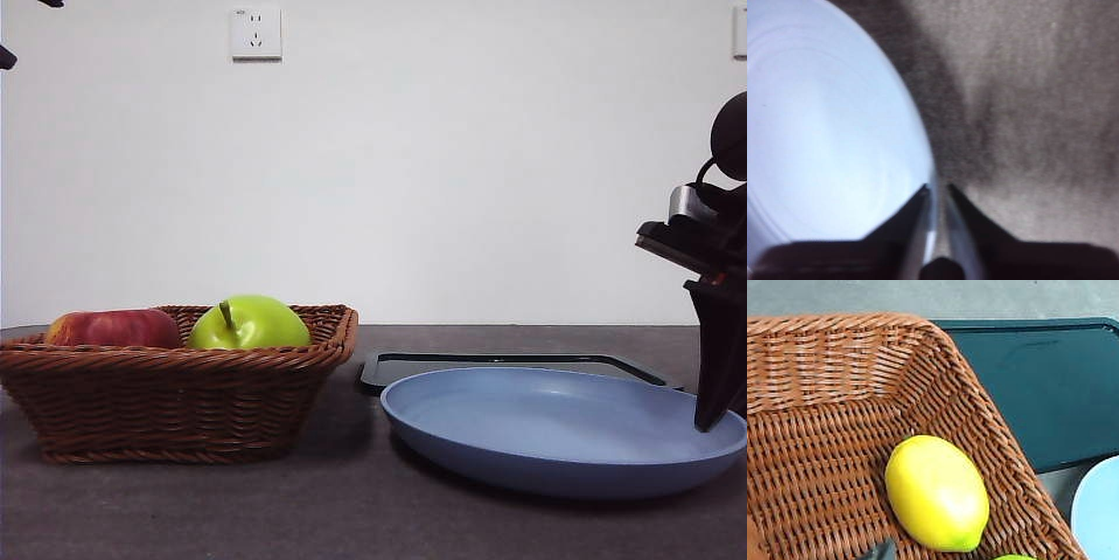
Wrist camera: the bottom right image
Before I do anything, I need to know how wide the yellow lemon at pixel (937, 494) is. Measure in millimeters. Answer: 60
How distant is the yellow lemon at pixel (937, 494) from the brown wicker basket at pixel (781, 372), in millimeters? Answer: 137
